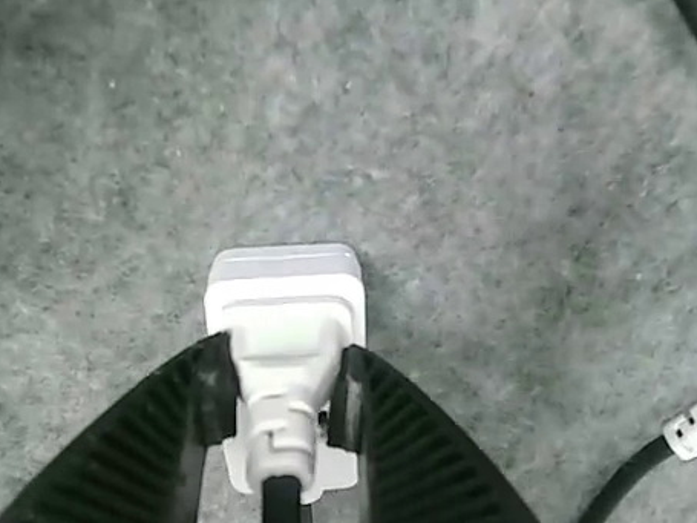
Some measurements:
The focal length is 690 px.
Does pixel <579, 60> appear deeper in the image than pixel <299, 462>? (Y/N)

Y

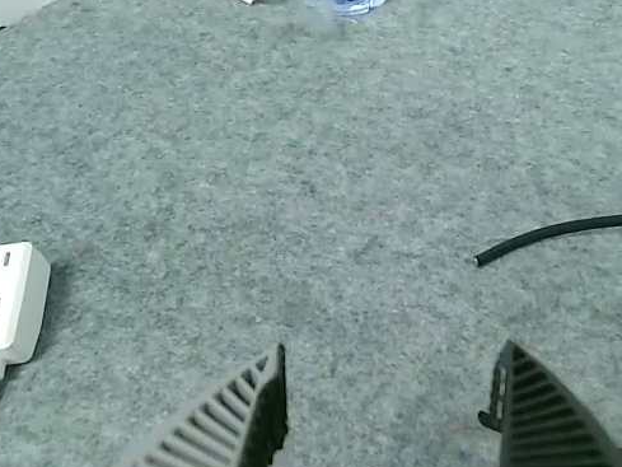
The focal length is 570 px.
Does pixel <587, 285> appear deeper in the image than pixel <48, 69>? (Y/N)

N

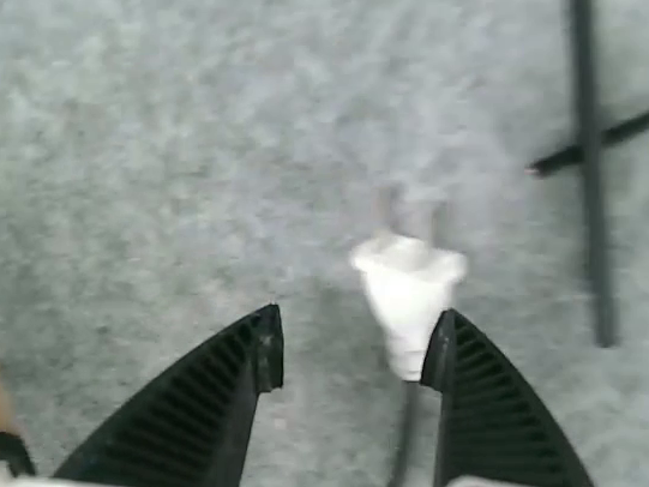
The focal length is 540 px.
Does the white plug at <409, 286> appear deeper in the image than pixel <314, 35>? (Y/N)

Y

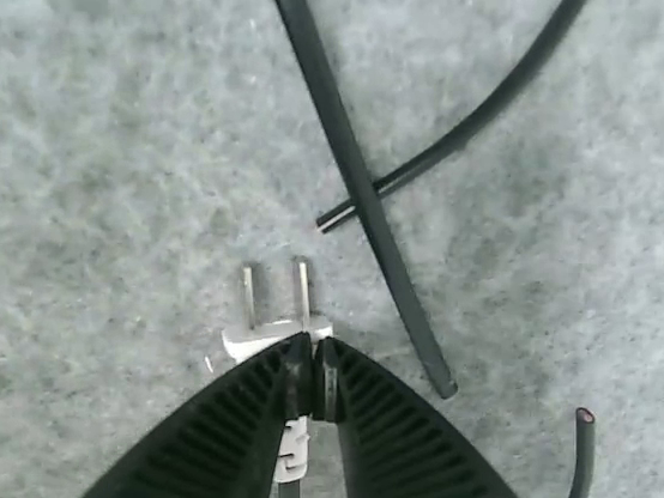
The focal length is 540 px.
Does pixel <198, 152> appear deeper in the image than pixel <320, 496>? (Y/N)

N

